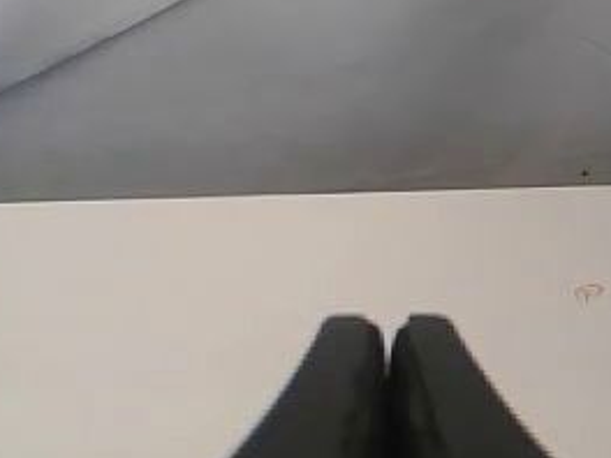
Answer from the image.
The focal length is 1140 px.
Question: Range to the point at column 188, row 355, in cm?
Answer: I'd estimate 56.0 cm.

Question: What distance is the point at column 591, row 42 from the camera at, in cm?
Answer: Its depth is about 91.3 cm.

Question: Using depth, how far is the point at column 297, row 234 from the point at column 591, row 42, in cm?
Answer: Best guess: 37.8 cm.

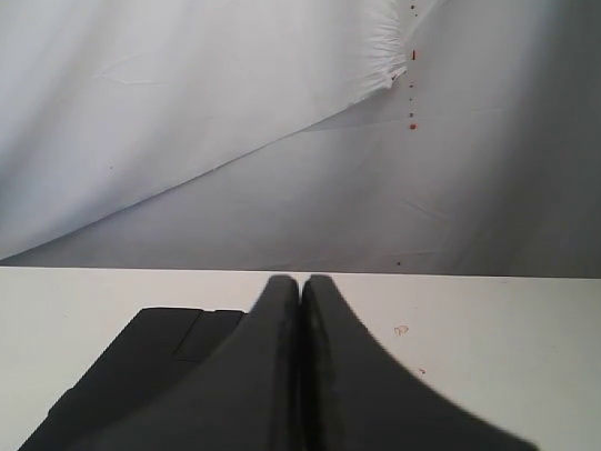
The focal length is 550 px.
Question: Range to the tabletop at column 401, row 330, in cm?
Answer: I'd estimate 57.7 cm.

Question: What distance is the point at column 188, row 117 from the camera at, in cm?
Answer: Its depth is about 88.3 cm.

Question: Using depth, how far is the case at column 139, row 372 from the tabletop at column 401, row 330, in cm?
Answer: Best guess: 27.2 cm.

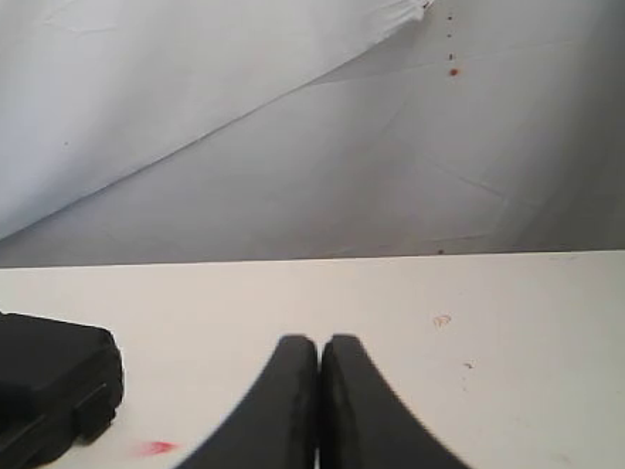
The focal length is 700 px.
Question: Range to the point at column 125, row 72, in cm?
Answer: I'd estimate 88.2 cm.

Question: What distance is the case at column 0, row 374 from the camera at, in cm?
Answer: Its depth is about 43.8 cm.

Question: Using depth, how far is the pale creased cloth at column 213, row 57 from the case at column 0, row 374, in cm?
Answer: Best guess: 53.8 cm.

